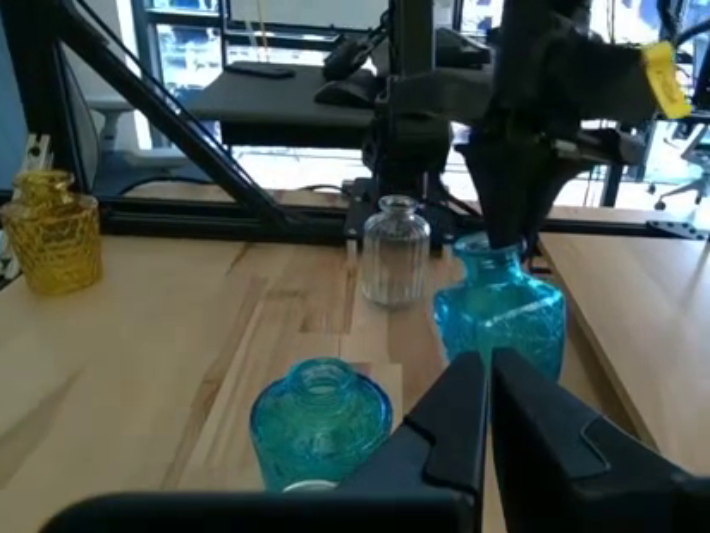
Measured from the camera, is the spot at pixel x=214, y=444 farther than the spot at pixel x=535, y=54? (yes/no)
yes

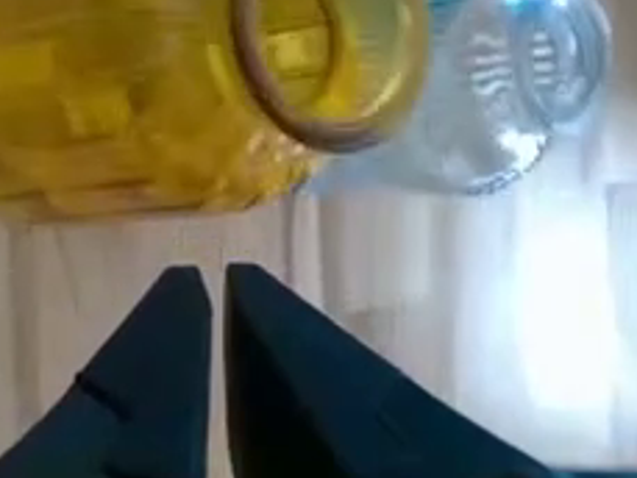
Measured from the camera, is the spot at pixel x=107, y=65 farther than the spot at pixel x=1, y=343? (yes/no)
no

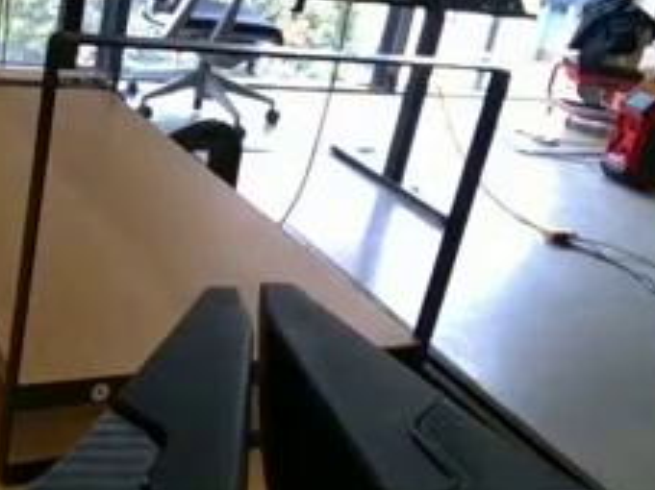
Measured from the camera, is the spot at pixel x=258, y=223 farther than the spot at pixel x=451, y=36? (yes/no)
no

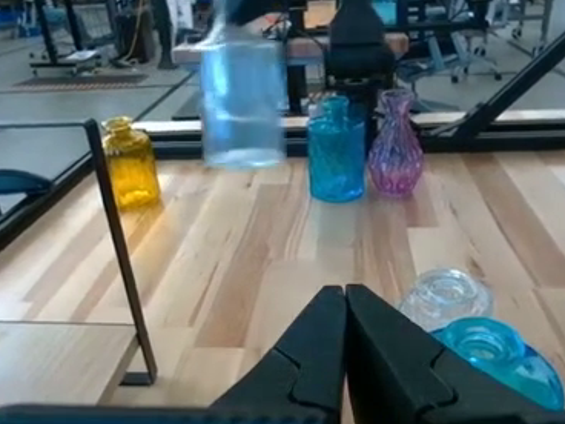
Measured from the camera, is the spot at pixel x=2, y=54 farther than the spot at pixel x=323, y=215? (yes/no)
yes

